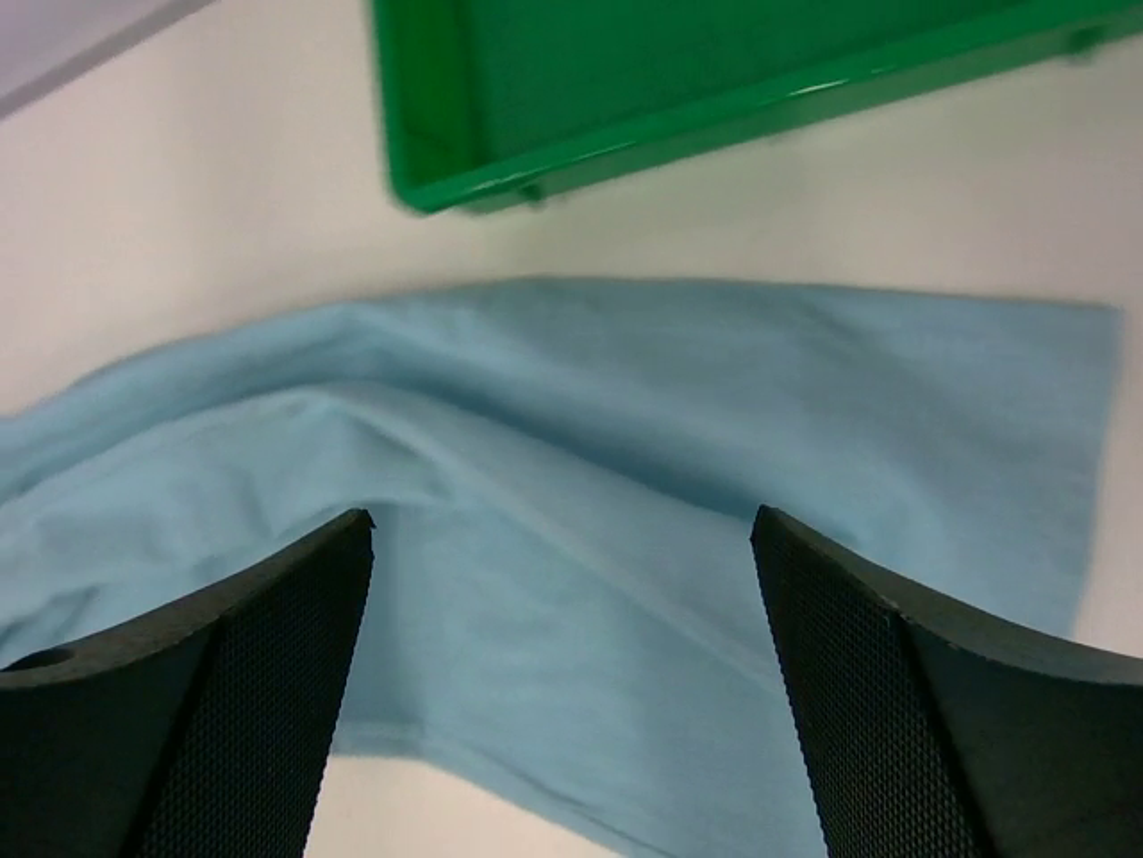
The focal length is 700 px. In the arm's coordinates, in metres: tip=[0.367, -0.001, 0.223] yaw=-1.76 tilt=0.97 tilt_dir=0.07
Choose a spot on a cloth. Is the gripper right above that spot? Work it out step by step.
Cloth: at (625, 465)
Going straight down, the gripper lands at: (710, 496)
Error right in the image ≈ -0.043 m
Error up in the image ≈ 0.015 m
Image right, in the arm's axes = (cos(yaw), sin(yaw)) = (cos(-1.76), sin(-1.76)) = (-0.188, -0.982)
Image up, in the arm's axes = (-sin(yaw), cos(yaw)) = (0.982, -0.188)
Move = error right × image right + error up × image up = -0.043 × (-0.188, -0.982) + 0.015 × (0.982, -0.188) = (0.023, 0.039) m
Target = tip + move = (0.367, -0.001) + (0.023, 0.039) = (0.390, 0.038) m
Distance to move = √(0.023² + 0.039²) = 0.045 m
Lined up (within 0.02 m)? 0.045 ≥ 0.02, so no
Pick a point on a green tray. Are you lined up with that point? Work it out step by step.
Green tray: at (590, 90)
Going straight down, the gripper lands at: (710, 496)
Error right in the image ≈ -0.059 m
Error up in the image ≈ 0.217 m
Image right, in the arm's axes = (cos(yaw), sin(yaw)) = (cos(-1.76), sin(-1.76)) = (-0.188, -0.982)
Image up, in the arm's axes = (-sin(yaw), cos(yaw)) = (0.982, -0.188)
Move = error right × image right + error up × image up = -0.059 × (-0.188, -0.982) + 0.217 × (0.982, -0.188) = (0.224, 0.017) m
Target = tip + move = (0.367, -0.001) + (0.224, 0.017) = (0.591, 0.016) m
Distance to move = √(0.224² + 0.017²) = 0.225 m
Lined up (within 0.02 m)? 0.225 ≥ 0.02, so no
